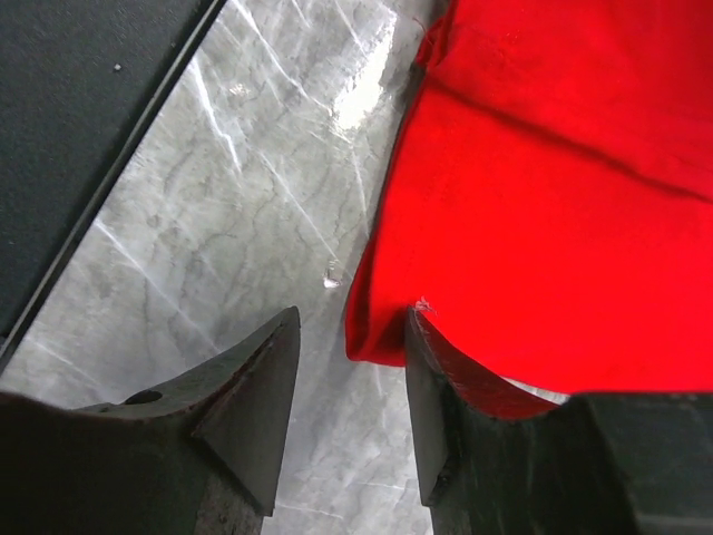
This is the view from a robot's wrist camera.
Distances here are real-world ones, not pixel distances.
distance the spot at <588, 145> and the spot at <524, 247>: 1.7 inches
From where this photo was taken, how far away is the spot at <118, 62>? 4.6 inches
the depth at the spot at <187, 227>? 5.3 inches
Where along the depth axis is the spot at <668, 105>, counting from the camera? 6.6 inches
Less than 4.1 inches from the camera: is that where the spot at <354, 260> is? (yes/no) no
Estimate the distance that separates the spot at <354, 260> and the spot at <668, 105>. 5.3 inches
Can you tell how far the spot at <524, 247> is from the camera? 6.7 inches
